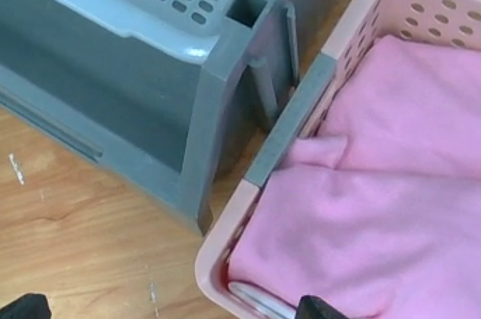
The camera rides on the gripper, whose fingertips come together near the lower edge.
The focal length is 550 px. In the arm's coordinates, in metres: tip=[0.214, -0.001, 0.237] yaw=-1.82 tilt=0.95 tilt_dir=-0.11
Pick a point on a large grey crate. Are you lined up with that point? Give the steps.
Large grey crate: pixel (156, 116)
Where the gripper would land if lowered straight down: (237, 291)
Gap right in the picture ≈ -0.064 m
Gap up in the picture ≈ 0.120 m
Picture right, in the arm's axes = (cos(yaw), sin(yaw)) = (cos(-1.82), sin(-1.82)) = (-0.247, -0.969)
Picture up, in the arm's axes = (-sin(yaw), cos(yaw)) = (0.969, -0.247)
Move = gap right × picture right + gap up × picture up = -0.064 × (-0.247, -0.969) + 0.120 × (0.969, -0.247) = (0.132, 0.032) m
Goal = tip + move = (0.214, -0.001) + (0.132, 0.032) = (0.346, 0.031) m
Distance to move = √(0.132² + 0.032²) = 0.136 m
Lined up (within 0.02 m)? 0.136 ≥ 0.02, so no
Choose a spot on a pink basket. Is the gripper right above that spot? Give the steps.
Pink basket: pixel (408, 0)
Where the gripper would land if lowered straight down: (237, 291)
Gap right in the picture ≈ 0.097 m
Gap up in the picture ≈ 0.162 m
Picture right, in the arm's axes = (cos(yaw), sin(yaw)) = (cos(-1.82), sin(-1.82)) = (-0.247, -0.969)
Picture up, in the arm's axes = (-sin(yaw), cos(yaw)) = (0.969, -0.247)
Move = gap right × picture right + gap up × picture up = 0.097 × (-0.247, -0.969) + 0.162 × (0.969, -0.247) = (0.133, -0.134) m
Goal = tip + move = (0.214, -0.001) + (0.133, -0.134) = (0.347, -0.135) m
Distance to move = √(0.133² + (-0.134)²) = 0.189 m
Lined up (within 0.02 m)? 0.189 ≥ 0.02, so no
